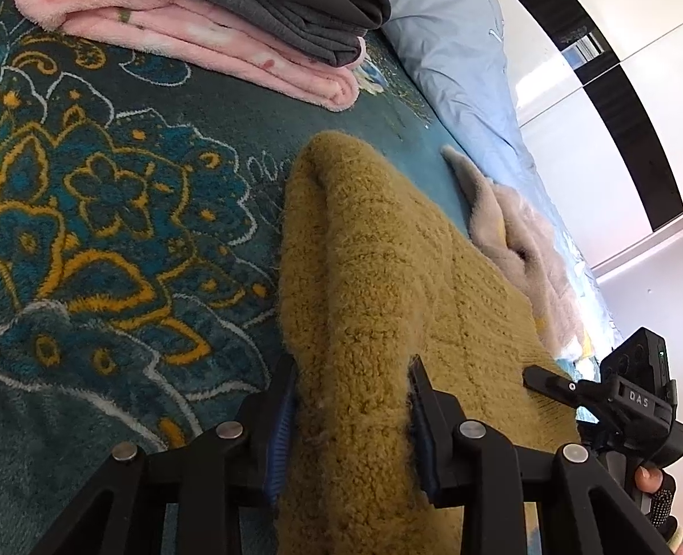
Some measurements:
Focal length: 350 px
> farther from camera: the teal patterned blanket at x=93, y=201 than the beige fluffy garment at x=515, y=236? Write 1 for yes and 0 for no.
0
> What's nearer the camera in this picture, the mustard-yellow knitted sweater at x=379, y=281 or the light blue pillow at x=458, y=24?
The mustard-yellow knitted sweater
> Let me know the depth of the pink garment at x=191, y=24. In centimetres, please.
Roughly 17.2 cm
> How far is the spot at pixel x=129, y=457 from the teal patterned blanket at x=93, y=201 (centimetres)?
Roughly 9.8 cm
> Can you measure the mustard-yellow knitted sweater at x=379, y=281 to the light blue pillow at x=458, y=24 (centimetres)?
Roughly 76.2 cm
